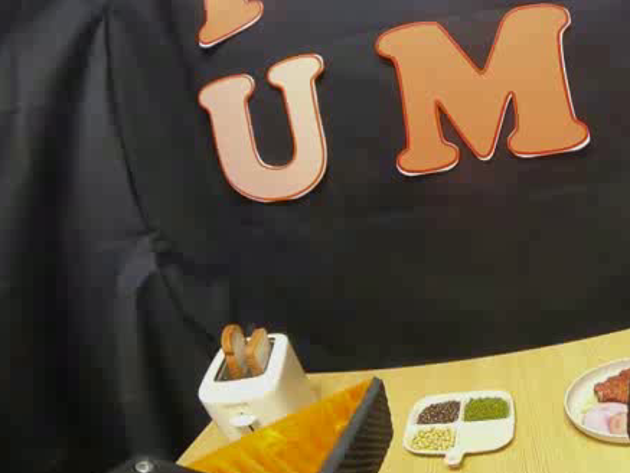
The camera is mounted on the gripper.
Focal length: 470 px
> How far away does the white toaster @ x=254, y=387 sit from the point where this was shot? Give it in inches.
23in
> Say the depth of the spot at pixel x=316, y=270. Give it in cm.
97cm
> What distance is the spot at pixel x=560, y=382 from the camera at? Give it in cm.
64cm
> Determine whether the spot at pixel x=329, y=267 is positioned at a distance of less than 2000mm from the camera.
yes
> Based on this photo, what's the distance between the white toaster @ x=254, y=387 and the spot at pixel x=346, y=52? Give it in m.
0.67m
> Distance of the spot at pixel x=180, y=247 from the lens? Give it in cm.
107cm
